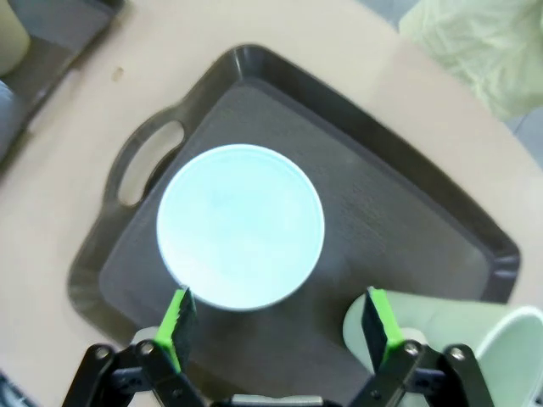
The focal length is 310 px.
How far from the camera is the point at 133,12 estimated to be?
262mm

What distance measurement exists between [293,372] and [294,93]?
251 mm

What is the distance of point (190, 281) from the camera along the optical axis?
7.70 inches

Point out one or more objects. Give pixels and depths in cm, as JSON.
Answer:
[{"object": "light blue matte bowl", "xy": [239, 224], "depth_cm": 20.8}]

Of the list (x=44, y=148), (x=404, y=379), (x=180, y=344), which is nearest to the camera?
(x=404, y=379)

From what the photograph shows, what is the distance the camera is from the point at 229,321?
0.811 feet

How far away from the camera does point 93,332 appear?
0.23m

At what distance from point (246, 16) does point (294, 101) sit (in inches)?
4.44

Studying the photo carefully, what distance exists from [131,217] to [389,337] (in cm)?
22.1

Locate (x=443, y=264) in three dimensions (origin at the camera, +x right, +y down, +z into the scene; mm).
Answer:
(171, 55, 278)

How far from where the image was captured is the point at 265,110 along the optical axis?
0.872 ft

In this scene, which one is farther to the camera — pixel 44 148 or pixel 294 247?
pixel 44 148

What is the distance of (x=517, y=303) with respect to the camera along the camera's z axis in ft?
0.96

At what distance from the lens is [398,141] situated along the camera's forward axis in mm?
257

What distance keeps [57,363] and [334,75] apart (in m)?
0.40

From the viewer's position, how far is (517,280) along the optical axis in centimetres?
29.4

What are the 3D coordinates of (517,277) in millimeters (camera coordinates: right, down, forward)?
(274, 76, 266)

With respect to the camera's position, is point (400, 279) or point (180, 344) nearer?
point (180, 344)
